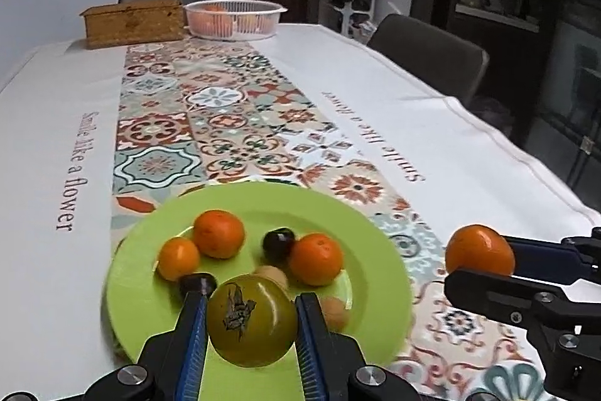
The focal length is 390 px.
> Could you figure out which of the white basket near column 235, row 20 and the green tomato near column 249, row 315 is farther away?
Depth comparison of the white basket near column 235, row 20 and the green tomato near column 249, row 315: the farther is the white basket.
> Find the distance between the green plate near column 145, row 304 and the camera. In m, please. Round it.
The depth of the green plate near column 145, row 304 is 0.25 meters.
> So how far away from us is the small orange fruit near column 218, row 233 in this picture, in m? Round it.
Relative to the camera, the small orange fruit near column 218, row 233 sits at a depth of 0.28 meters.
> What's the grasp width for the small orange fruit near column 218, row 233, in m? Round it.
Side to side, the width of the small orange fruit near column 218, row 233 is about 0.04 meters.
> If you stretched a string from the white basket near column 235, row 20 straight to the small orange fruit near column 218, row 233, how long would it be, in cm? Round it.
As the crow flies, the white basket near column 235, row 20 to the small orange fruit near column 218, row 233 is 75 centimeters.
